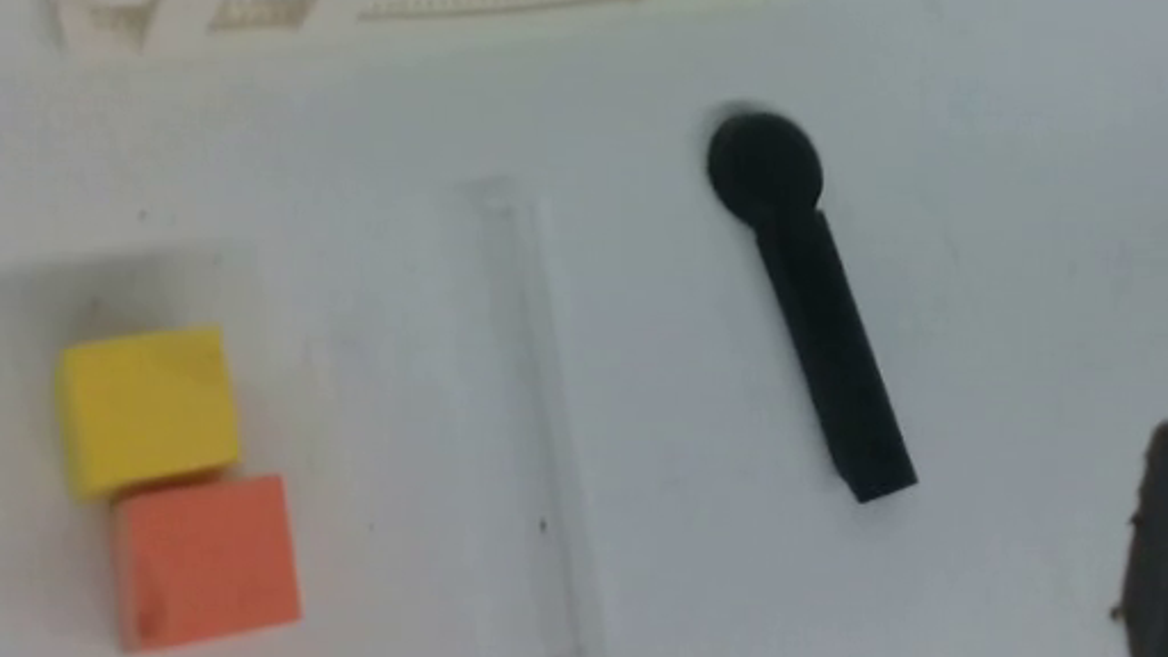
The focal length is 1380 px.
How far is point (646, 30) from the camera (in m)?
0.455
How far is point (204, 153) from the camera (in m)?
0.377
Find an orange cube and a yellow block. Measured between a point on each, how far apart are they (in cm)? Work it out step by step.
Orange cube: at (206, 553), depth ≈ 32.6 cm
Yellow block: at (149, 416), depth ≈ 33.2 cm
Difference in the image plane ≈ 3.5 cm
Depth difference = 33.2 - 32.6 = 0.6 cm
Distance = sqrt(difference in the image plane^2 + depth difference^2) = sqrt(3.5^2 + 0.6^2) = 3.6 cm
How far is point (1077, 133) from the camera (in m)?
0.536
